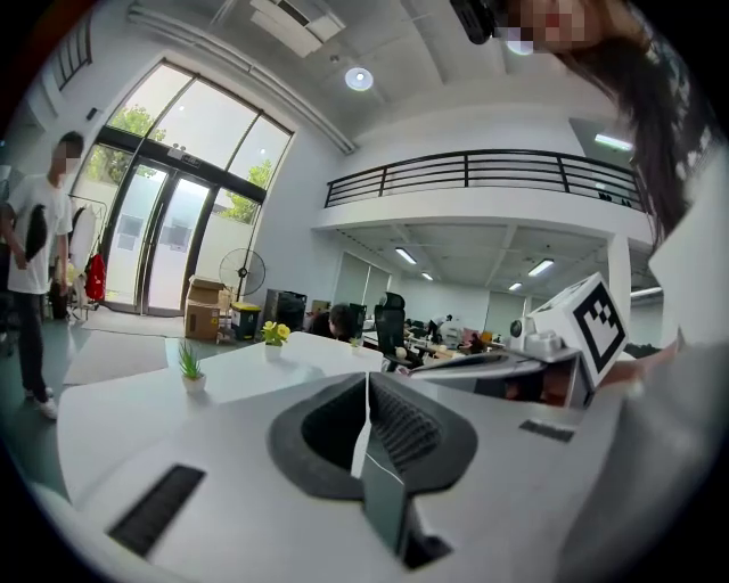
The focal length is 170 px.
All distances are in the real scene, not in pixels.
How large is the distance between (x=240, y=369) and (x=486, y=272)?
19.348 feet

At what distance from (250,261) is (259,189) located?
58.84 inches

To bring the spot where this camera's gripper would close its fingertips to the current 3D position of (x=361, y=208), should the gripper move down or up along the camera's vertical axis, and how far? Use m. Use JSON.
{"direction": "up", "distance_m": 1.561}

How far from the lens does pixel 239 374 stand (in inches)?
17.79

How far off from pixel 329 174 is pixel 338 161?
1.848 feet

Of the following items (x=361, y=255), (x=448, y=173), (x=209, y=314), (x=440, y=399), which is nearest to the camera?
(x=440, y=399)

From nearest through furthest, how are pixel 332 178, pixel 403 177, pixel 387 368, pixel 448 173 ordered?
pixel 387 368
pixel 448 173
pixel 403 177
pixel 332 178

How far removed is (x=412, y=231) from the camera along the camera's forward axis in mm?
3509

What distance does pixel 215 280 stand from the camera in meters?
2.334

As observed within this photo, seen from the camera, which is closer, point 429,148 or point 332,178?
point 429,148

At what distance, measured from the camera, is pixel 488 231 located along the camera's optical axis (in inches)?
101.76

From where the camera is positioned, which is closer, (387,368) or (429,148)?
(387,368)

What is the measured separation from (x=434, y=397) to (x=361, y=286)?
5.520 meters

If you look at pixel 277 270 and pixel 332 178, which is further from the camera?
pixel 332 178

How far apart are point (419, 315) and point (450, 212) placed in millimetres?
4969

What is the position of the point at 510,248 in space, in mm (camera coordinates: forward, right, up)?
(2756, 2893, 791)

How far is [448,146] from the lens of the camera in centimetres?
230.0

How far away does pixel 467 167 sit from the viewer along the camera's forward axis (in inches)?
82.49

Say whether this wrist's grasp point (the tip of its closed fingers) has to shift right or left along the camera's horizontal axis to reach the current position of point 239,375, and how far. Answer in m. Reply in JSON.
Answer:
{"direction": "left", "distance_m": 0.413}

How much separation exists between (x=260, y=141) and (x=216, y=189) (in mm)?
1385

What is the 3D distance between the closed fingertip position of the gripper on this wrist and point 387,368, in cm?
141.4

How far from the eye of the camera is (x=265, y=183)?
2.919 m

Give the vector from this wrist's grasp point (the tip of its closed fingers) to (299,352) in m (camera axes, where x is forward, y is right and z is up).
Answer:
(0.657, -0.326, -0.255)

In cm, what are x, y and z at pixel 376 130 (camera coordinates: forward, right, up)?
(316.2, 26.7, 371.2)

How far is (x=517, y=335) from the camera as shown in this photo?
0.438ft

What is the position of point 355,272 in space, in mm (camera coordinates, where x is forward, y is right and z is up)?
(5303, -283, 495)

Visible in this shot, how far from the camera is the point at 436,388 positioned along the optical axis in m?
0.077
